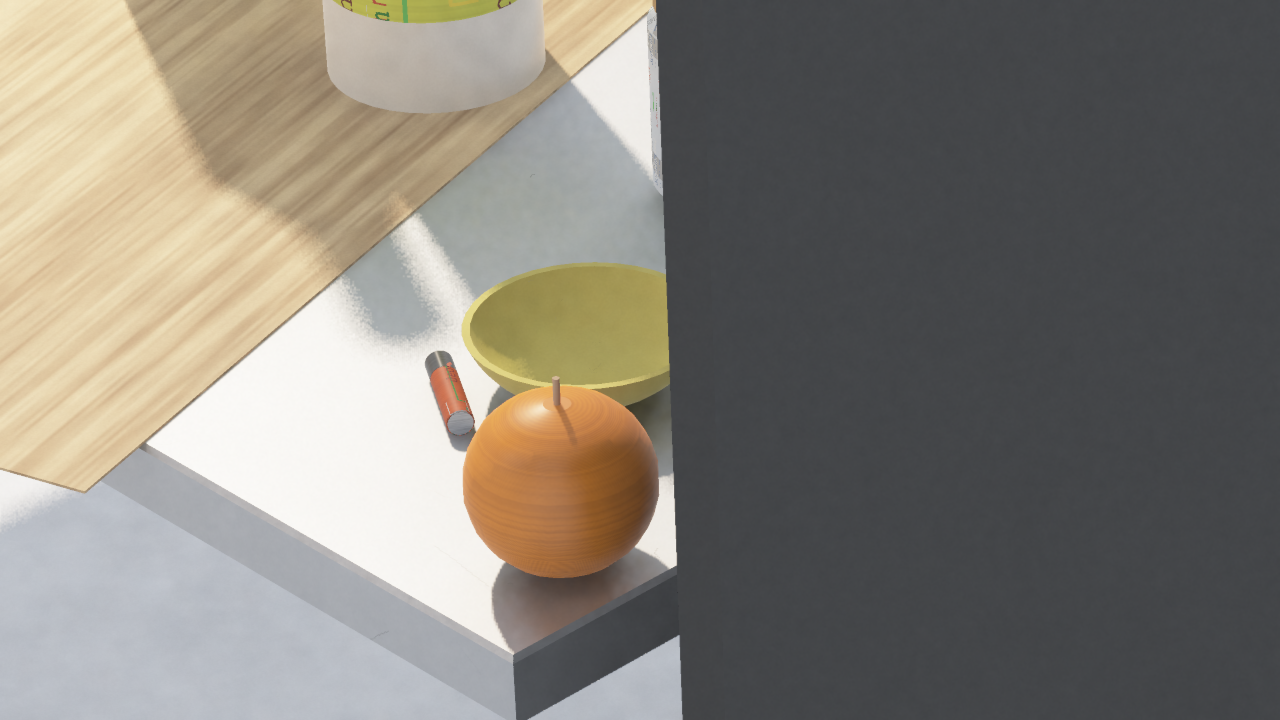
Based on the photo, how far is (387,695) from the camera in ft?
9.428

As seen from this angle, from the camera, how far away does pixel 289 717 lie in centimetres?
285.9

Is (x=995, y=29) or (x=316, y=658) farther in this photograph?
(x=316, y=658)

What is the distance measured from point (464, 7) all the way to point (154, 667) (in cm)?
86.9

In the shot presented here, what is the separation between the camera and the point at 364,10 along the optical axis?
6.954 ft

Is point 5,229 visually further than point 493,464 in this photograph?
Yes

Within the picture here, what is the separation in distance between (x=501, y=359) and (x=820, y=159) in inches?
13.25

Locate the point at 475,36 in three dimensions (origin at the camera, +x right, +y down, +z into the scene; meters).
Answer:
(-0.065, -0.127, 2.121)

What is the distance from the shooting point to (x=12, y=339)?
1.994 meters

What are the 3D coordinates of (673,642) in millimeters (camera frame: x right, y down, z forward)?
(18, 152, 2908)

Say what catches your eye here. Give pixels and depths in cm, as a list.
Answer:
- battery [449, 393]: 193.2 cm

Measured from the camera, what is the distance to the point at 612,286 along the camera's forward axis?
6.496ft

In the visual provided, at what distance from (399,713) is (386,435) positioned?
944mm

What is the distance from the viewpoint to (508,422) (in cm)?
182.1

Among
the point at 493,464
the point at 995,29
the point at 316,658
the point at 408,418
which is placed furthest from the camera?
the point at 316,658

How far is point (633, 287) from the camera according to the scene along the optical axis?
6.488ft

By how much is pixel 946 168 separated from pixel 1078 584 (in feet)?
0.640

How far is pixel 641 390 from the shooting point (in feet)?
6.283
